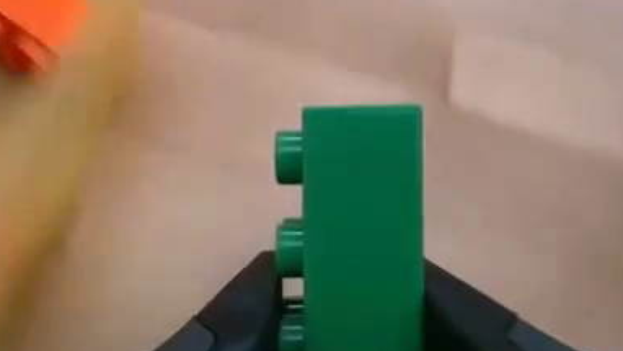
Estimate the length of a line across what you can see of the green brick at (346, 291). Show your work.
True size ≈ 1.8 cm
Opposite edges: (305, 292), (423, 290)
Size in the image = √((423 - 305)² + (292 - 290)²) = 118 px
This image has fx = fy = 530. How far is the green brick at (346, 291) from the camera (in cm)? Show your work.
Depth = focal length × true size / size in the image = 530 × 1.8 / 118 = 8.1 cm
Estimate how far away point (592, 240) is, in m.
0.196
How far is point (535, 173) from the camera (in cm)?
20.2
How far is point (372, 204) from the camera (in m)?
0.085
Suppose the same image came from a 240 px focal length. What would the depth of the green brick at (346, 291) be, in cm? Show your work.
Depth = focal length × true size / size in the image = 240 × 1.8 / 118 = 3.7 cm
